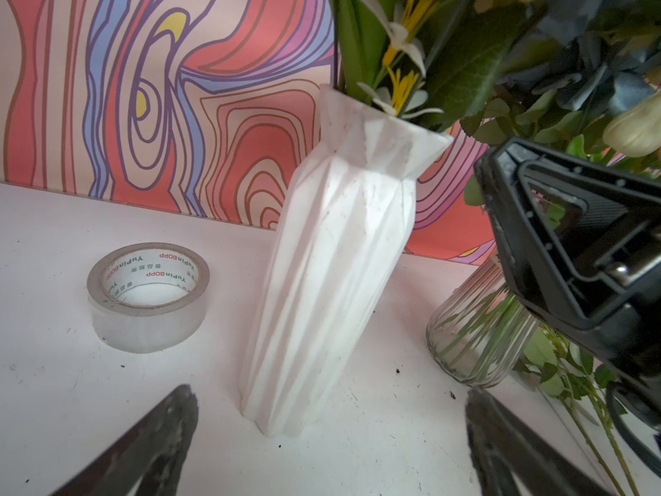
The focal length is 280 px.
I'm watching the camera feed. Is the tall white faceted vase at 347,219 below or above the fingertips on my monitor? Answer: Above
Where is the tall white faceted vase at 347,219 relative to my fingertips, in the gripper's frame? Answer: 0.011 metres right, then 0.036 metres up, then 0.065 metres forward
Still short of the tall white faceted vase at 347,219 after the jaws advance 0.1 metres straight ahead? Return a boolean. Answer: False
